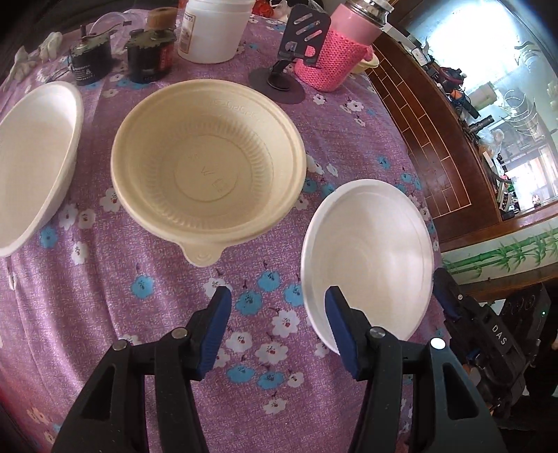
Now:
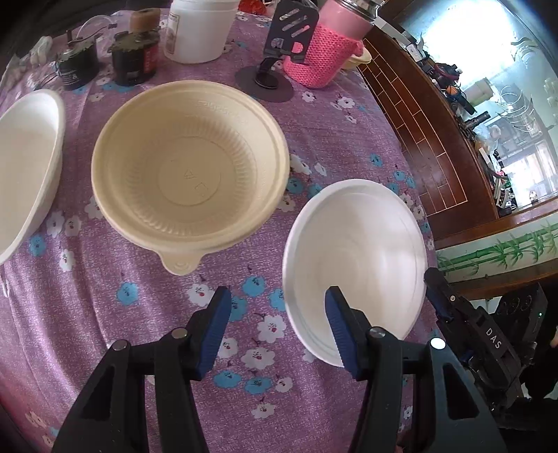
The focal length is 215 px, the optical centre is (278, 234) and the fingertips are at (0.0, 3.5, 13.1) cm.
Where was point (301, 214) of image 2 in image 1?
[317, 212]
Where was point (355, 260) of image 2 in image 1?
[366, 259]
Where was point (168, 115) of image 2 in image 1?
[186, 113]
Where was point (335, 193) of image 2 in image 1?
[348, 192]
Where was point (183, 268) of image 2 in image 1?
[205, 259]
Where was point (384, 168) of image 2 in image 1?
[392, 170]
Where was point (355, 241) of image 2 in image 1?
[366, 240]
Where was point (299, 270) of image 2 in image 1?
[315, 266]
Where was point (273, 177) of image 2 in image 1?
[290, 176]
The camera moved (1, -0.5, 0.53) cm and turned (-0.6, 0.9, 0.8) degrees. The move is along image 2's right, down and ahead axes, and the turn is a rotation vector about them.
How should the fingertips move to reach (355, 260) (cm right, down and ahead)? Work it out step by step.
In image 1: (366, 259)
Lens distortion: small
Corrected for the turn = (366, 259) rotated by (0.6, -0.9, -0.8) degrees = (362, 255)
Parallax in x = 362 - 355 = 7 px, too small to triangulate
Estimated depth ≈ 20.9 cm
Right of the camera ≈ 7.9 cm
Down from the camera ≈ 2.6 cm
Offset = (right, down, depth) - fingertips = (7.9, 2.6, 20.9) - (0.0, 3.5, 13.1) = (7.9, -0.9, 7.8) cm
Between the fingers? no
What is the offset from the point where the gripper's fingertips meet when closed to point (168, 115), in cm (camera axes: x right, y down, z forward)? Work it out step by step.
In image 1: (186, 113)
Lens distortion: too large to triangulate
Estimated depth ≈ 14.7 cm
Right of the camera ≈ -9.6 cm
Down from the camera ≈ -10.3 cm
Offset = (right, down, depth) - fingertips = (-9.6, -10.3, 14.7) - (0.0, 3.5, 13.1) = (-9.6, -13.8, 1.6) cm
Between the fingers? no
